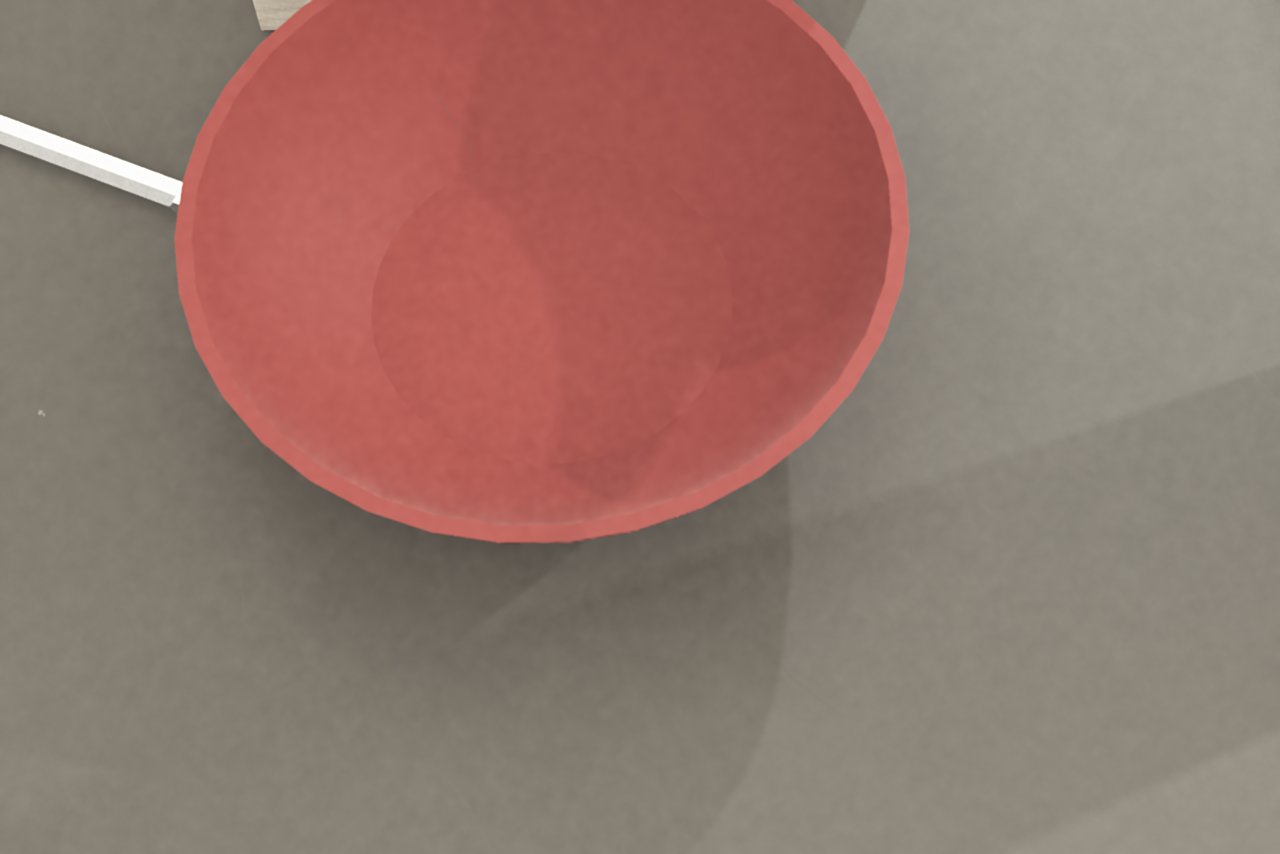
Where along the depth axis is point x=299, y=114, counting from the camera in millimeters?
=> 389 mm.
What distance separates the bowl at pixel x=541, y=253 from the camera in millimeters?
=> The depth is 397 mm.
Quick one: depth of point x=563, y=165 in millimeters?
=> Somewhere near 407 mm.
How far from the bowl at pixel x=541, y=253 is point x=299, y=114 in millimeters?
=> About 53 mm.
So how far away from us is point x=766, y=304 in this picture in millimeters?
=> I'd say 386 mm.
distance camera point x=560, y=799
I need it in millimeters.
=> It's roughly 351 mm from the lens.
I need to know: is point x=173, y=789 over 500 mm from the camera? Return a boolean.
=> false
